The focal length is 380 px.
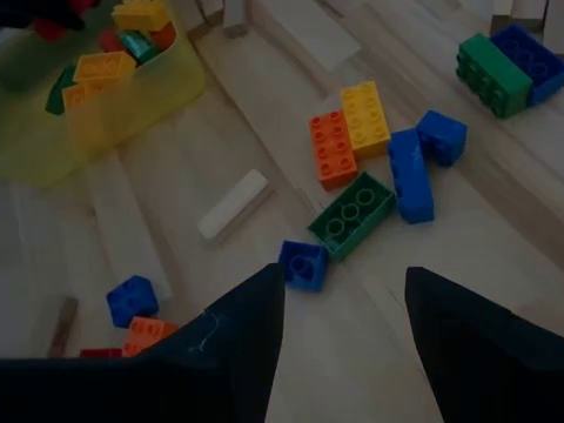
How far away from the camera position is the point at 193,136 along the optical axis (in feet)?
1.325

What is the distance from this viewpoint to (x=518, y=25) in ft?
1.004

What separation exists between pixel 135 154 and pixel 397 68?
285mm

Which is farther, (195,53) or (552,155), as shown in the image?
(195,53)

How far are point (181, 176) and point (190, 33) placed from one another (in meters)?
0.192

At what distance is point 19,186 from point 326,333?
1.366 feet

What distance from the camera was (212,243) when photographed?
34.3cm

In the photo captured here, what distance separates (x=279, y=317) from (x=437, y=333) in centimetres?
3.8

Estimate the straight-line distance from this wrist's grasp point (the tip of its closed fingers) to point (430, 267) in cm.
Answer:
18.2

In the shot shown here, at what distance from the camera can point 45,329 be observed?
1.177 ft

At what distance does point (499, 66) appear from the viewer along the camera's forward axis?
27.3 cm

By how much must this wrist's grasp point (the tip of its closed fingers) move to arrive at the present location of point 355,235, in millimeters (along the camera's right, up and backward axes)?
(34, 1, -168)

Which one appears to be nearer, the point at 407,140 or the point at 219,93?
the point at 407,140

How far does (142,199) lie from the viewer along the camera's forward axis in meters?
0.395

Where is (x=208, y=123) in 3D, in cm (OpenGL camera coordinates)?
(-7.5, 9.1, -40.4)

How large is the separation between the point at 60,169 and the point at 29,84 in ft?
0.570

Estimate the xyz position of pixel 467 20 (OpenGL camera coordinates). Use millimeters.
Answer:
(171, 177, -339)

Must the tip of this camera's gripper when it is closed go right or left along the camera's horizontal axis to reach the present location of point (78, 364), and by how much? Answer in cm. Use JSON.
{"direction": "left", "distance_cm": 3.9}

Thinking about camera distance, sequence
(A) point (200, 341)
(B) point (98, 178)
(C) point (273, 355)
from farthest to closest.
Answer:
(B) point (98, 178), (C) point (273, 355), (A) point (200, 341)

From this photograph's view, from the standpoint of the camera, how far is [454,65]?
32.5 cm

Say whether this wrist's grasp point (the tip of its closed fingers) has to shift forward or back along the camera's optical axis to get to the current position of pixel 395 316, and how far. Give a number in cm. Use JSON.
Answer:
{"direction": "forward", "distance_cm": 15.4}

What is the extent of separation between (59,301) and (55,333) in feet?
0.096

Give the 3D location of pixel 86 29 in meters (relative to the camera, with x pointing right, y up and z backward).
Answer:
(-0.251, 0.234, -0.511)

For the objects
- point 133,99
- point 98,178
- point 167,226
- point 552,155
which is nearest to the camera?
point 552,155

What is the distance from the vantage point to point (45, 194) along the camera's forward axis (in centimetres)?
45.4

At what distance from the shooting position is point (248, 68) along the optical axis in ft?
1.361

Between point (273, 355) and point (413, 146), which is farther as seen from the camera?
point (413, 146)
